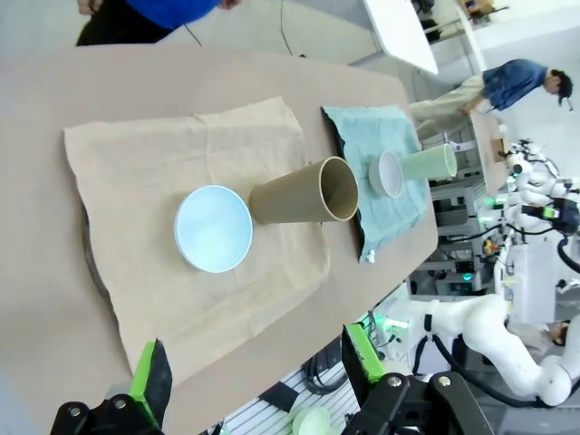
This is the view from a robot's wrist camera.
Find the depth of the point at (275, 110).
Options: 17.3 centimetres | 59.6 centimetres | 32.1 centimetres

59.6 centimetres

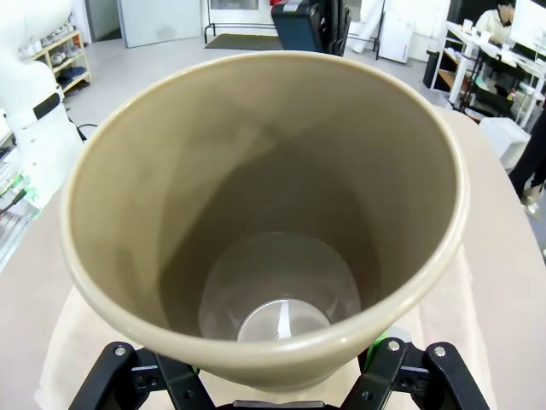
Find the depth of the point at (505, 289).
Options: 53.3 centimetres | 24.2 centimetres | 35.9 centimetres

24.2 centimetres

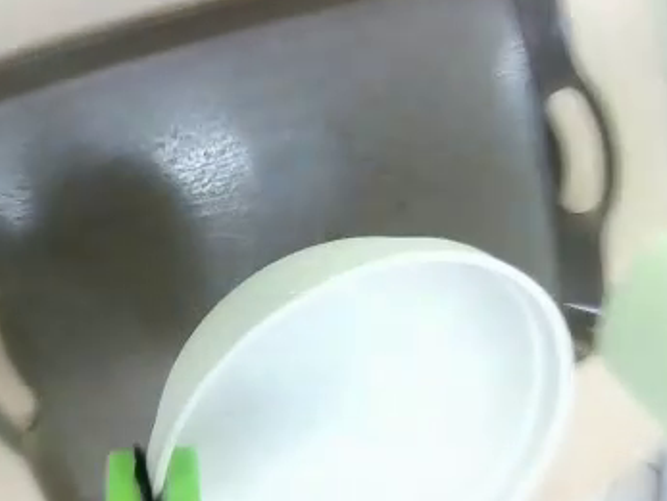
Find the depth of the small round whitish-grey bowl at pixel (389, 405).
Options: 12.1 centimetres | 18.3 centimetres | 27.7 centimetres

18.3 centimetres

